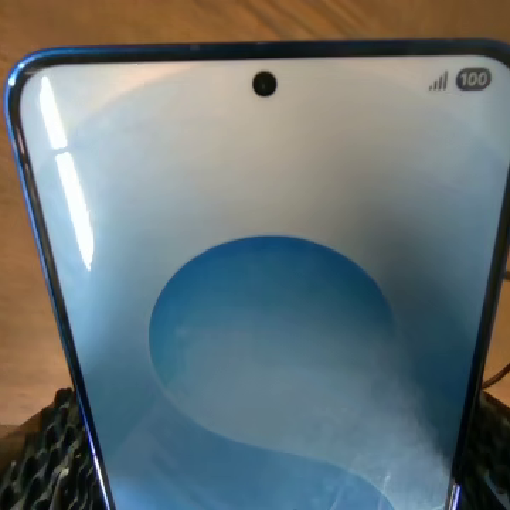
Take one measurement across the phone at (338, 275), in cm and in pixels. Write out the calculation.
Real size ≈ 7.4 cm
Edges: (47, 281), (502, 273)
Apparent size = √((502 − 47)² + (281 − 273)²) = 455 px
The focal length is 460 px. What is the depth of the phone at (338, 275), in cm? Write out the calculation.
Distance from the camera = focal length × real size ÷ apparent size = 460 × 7.4 ÷ 455 = 7.5 cm
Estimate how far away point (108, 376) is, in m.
0.083
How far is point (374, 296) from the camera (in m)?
0.076
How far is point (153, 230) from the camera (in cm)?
7.2
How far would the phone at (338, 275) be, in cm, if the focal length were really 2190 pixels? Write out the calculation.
Distance from the camera = focal length × real size ÷ apparent size = 2190 × 7.4 ÷ 455 = 35.6 cm
